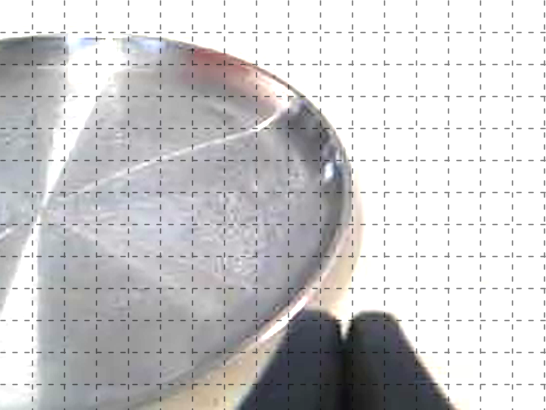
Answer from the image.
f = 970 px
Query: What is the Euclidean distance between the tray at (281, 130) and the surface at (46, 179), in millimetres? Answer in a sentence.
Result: The real-world distance between the tray at (281, 130) and the surface at (46, 179) is approximately 109 millimetres.
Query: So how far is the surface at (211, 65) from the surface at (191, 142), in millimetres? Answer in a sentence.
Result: The estimated distance from the surface at (191, 142) to the surface at (211, 65) is 52 millimetres.
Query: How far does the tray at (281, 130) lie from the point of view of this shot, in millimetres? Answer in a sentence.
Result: The distance from the camera to the tray at (281, 130) is 454 millimetres.
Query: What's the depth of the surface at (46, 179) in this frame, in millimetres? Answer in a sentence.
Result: The photo places the surface at (46, 179) at a depth of 438 millimetres.
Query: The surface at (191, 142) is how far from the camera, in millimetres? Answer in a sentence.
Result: As far as I can tell, the surface at (191, 142) is 455 millimetres from the camera.
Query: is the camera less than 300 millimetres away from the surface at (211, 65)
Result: no
